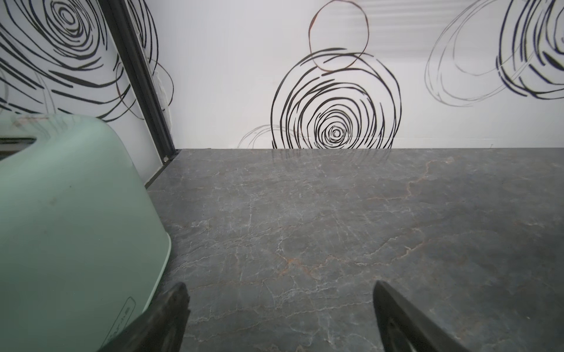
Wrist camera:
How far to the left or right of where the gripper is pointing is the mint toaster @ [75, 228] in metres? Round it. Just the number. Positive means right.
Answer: -0.13
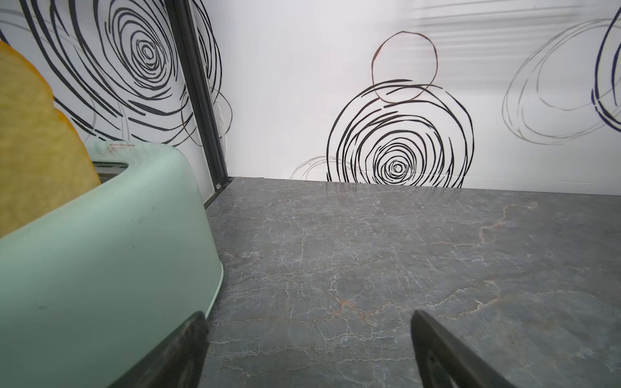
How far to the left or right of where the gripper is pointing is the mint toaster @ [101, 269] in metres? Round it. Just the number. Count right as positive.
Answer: -0.11
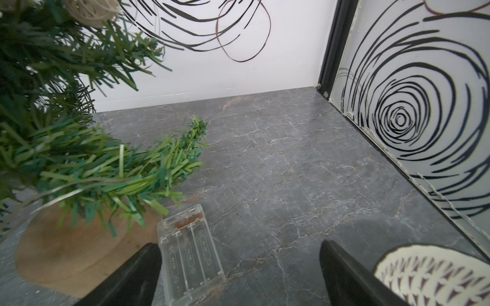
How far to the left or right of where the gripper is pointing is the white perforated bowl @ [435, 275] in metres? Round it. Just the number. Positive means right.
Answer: +0.14
